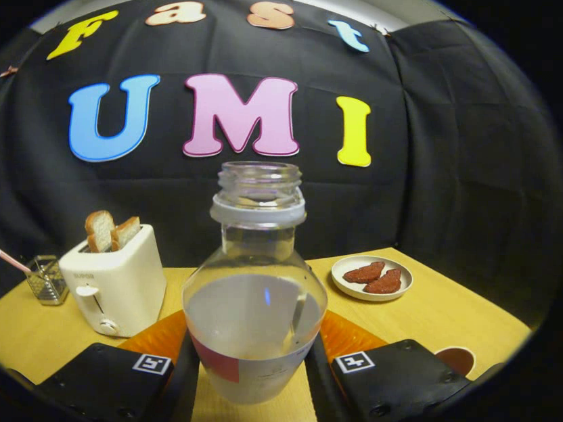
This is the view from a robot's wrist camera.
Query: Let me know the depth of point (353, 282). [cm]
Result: Roughly 44.5cm.
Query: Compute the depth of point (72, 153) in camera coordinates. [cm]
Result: I'd estimate 39.3cm.
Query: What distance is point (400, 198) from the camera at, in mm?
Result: It's about 910mm away.
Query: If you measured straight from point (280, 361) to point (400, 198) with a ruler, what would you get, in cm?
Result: ~100.6cm
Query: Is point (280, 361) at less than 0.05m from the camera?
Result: no
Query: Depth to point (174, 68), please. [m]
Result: Around 0.469m.
